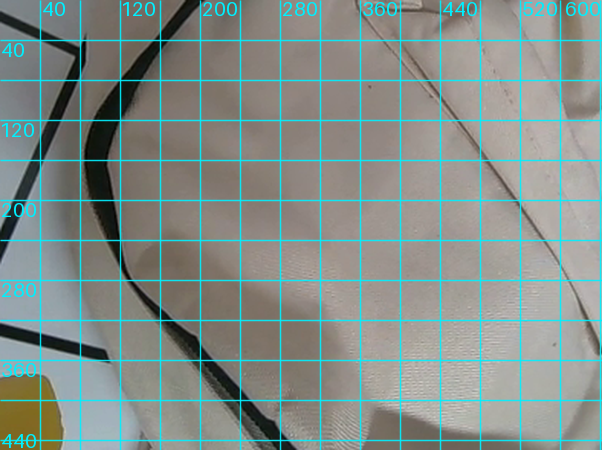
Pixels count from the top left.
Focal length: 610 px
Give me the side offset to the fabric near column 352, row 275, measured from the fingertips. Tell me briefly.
Maybe 0.4 cm right.
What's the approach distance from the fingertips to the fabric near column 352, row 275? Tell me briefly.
11.0 cm more.
